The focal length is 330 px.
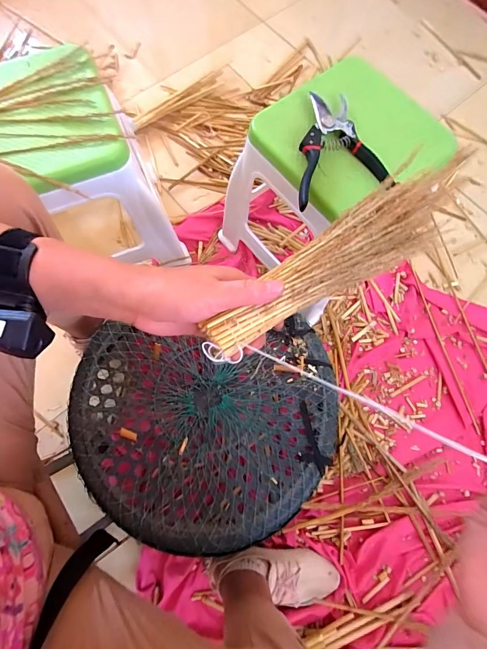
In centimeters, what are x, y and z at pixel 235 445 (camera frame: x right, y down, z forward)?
(-1.2, 16.8, 45.5)

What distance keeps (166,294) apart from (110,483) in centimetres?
30.5

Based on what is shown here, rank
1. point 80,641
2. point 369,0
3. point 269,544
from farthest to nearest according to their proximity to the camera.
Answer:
point 369,0 > point 269,544 > point 80,641

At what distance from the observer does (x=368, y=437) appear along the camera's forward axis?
661 mm

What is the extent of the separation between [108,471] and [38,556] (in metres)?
0.11

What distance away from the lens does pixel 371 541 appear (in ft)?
2.00

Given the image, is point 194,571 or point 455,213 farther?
point 455,213

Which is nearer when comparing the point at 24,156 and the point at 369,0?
the point at 24,156

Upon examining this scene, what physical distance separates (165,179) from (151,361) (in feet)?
1.83

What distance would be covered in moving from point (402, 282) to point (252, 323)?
62.6cm

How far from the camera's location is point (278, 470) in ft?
1.47

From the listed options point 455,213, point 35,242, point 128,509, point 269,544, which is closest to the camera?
point 35,242

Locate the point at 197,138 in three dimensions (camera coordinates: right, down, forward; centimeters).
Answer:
(-12.3, -49.3, 87.5)

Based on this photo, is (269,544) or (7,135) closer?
(7,135)

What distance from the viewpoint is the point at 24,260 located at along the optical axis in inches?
9.67

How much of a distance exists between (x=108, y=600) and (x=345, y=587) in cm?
44.9

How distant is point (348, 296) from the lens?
74.7 cm

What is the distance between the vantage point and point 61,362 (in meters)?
0.72

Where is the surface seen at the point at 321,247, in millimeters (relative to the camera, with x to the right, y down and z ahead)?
(67, -66, 285)

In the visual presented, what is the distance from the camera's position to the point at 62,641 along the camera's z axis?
321 millimetres

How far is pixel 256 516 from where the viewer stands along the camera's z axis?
16.63 inches

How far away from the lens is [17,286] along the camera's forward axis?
25.0 centimetres

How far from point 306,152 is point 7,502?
1.788 feet
